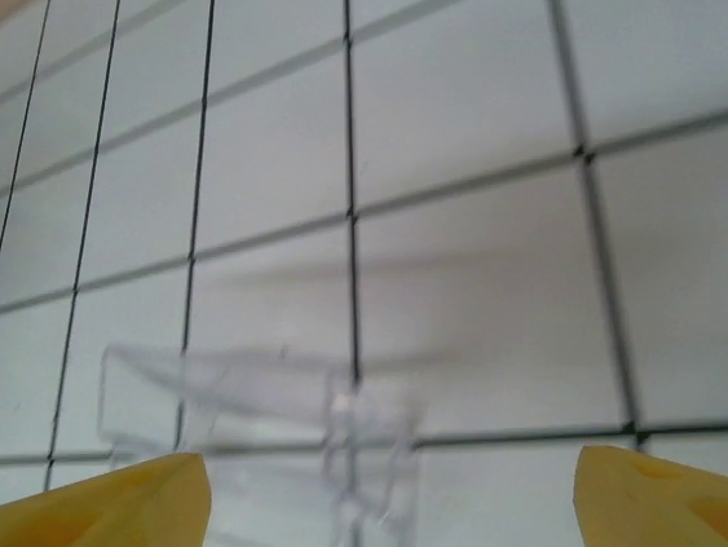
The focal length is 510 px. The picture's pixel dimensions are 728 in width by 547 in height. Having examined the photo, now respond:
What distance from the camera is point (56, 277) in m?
0.335

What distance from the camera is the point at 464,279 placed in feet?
0.648

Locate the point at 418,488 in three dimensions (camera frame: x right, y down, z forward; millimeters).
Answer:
(20, 78, 183)

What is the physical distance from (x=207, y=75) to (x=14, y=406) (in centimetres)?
23.7

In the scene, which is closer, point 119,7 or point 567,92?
point 567,92

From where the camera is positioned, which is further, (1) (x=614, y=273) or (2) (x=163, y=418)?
(2) (x=163, y=418)

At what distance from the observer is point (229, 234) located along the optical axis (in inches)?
10.53

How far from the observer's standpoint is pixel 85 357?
297mm

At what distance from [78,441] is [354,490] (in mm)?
176

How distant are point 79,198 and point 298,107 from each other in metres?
0.179

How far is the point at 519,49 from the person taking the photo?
215 millimetres

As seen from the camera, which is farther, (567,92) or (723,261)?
(567,92)

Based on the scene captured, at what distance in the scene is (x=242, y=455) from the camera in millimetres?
225

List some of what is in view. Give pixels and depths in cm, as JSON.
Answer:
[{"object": "box", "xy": [264, 466], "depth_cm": 21.8}]

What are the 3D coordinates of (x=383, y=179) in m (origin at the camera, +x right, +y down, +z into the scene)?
(0.009, -0.042, 0.230)

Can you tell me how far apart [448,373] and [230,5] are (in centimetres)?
27.0

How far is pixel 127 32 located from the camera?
37.7cm

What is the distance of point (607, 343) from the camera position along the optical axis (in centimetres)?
16.7
